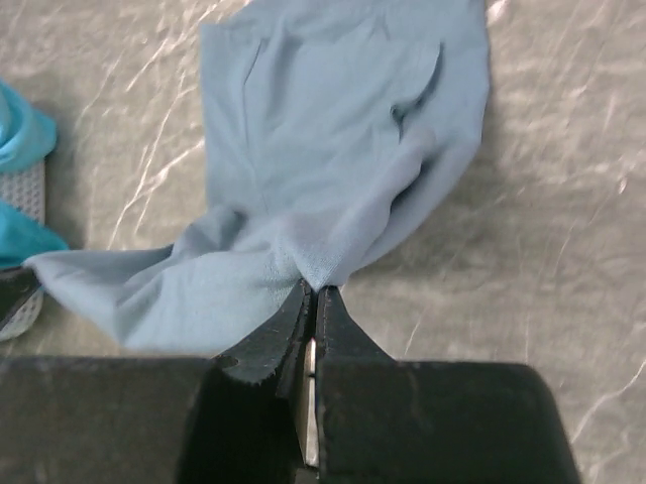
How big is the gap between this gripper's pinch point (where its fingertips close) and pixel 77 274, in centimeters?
20.5

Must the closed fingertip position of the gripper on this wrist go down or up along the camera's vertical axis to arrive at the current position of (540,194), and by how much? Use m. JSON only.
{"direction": "up", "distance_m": 0.056}

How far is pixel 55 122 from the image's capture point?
0.532 metres

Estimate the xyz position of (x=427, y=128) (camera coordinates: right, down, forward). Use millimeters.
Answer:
(83, -96, 341)

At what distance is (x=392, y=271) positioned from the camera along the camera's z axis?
1.174ft

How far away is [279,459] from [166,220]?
1.407 ft

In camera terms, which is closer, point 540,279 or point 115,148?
point 540,279

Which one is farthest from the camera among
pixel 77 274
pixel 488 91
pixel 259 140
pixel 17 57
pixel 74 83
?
pixel 17 57

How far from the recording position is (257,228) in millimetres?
390

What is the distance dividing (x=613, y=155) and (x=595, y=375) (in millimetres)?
171

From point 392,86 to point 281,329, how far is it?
1.088ft

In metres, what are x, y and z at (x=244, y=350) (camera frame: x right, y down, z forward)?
(-0.018, 0.023, 0.083)

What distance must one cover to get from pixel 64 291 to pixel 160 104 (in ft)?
0.946

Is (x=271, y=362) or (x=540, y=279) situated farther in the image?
(x=540, y=279)

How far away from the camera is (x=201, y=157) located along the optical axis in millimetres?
443

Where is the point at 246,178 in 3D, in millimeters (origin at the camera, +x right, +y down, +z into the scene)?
(-88, -63, 413)

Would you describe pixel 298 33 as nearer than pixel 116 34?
Yes

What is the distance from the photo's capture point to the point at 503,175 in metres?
0.333

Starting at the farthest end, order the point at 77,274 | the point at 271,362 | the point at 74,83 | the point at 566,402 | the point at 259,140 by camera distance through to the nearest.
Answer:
the point at 74,83
the point at 259,140
the point at 566,402
the point at 77,274
the point at 271,362

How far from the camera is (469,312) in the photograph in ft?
1.091

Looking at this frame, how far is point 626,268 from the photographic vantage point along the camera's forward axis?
0.297 m

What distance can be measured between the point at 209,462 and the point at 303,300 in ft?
0.272

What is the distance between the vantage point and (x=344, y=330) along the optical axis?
0.312 ft

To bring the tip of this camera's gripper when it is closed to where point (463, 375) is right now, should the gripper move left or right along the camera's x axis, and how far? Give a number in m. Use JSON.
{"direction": "right", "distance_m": 0.016}

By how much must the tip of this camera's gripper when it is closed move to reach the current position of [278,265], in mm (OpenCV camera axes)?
(-17, -8, 19)

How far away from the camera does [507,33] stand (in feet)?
1.124

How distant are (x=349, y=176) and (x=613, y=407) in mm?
278
